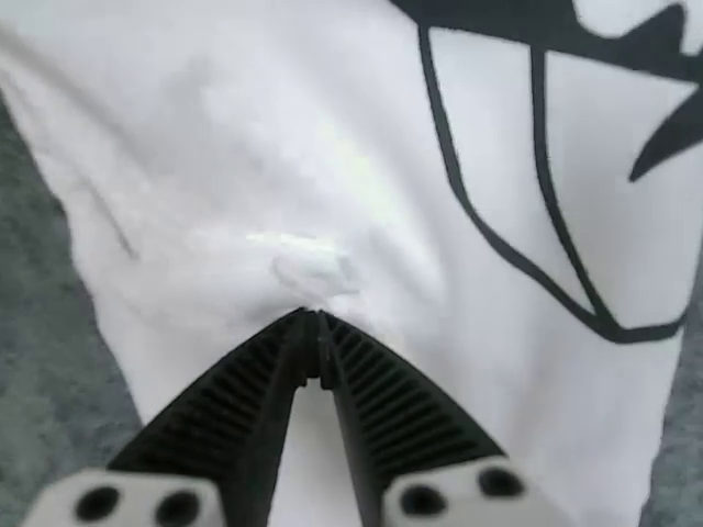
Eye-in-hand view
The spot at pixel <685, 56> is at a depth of 0.105 m.
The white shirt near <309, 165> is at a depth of 0.111 m.
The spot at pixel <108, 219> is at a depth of 0.117 m.
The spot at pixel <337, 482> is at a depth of 0.147 m.
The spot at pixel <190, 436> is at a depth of 0.088 m.
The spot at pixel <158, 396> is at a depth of 0.136 m.
